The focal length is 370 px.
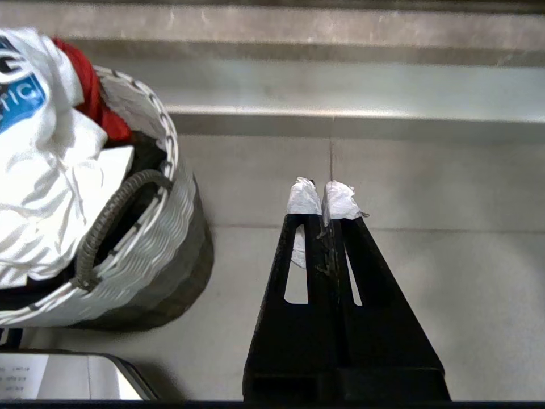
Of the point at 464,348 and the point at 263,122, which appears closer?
the point at 464,348

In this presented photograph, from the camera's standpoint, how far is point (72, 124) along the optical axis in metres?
0.434

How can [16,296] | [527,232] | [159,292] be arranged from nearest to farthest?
[16,296] < [159,292] < [527,232]

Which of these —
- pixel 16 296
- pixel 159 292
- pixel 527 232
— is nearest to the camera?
pixel 16 296

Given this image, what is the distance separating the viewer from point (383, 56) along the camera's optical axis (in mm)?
662

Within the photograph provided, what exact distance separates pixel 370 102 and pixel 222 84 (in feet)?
1.066

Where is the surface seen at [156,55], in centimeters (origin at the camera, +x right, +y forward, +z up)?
(-21.8, 69.6, 27.9)

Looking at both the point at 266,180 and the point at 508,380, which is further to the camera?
the point at 266,180

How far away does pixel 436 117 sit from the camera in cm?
81.8

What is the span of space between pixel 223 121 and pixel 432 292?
58.8 cm

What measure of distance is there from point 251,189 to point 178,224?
0.360 m

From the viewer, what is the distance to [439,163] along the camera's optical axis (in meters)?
0.850

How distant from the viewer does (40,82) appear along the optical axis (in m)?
0.410

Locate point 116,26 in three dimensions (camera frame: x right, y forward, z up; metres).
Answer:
(-0.286, 0.681, 0.326)

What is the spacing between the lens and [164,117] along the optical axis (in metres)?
0.478

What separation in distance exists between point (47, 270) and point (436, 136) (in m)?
0.815

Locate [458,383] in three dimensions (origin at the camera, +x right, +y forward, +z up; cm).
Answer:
(33.2, 63.5, -31.8)

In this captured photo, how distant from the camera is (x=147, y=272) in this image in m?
0.466

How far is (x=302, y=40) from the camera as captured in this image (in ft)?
2.146

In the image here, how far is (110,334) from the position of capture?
705mm

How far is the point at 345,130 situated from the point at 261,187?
9.57 inches

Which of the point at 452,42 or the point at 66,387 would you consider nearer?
the point at 66,387

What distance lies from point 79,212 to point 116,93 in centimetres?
23.6
